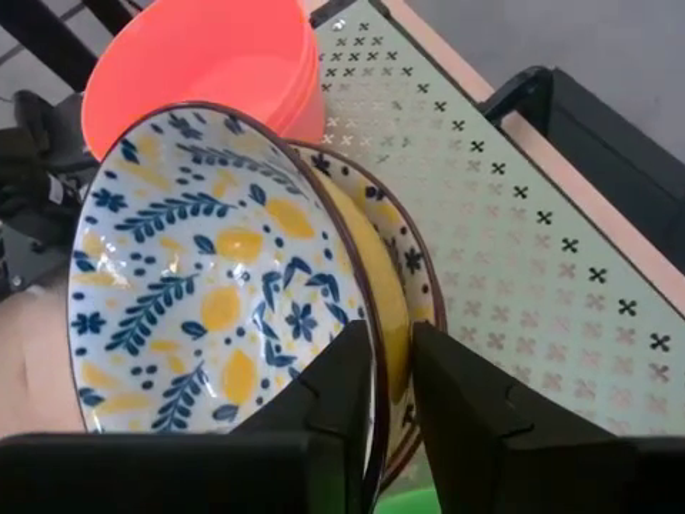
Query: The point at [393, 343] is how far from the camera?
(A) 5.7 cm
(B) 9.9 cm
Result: B
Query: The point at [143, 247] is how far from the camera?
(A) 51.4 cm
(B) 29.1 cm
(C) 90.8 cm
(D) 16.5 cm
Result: D
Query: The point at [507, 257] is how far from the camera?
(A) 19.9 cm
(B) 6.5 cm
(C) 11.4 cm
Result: A
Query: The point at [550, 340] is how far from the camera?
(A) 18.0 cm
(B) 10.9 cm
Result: A
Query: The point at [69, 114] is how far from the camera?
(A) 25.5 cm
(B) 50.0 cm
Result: B
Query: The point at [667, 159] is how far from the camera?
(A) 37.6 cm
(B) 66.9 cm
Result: B
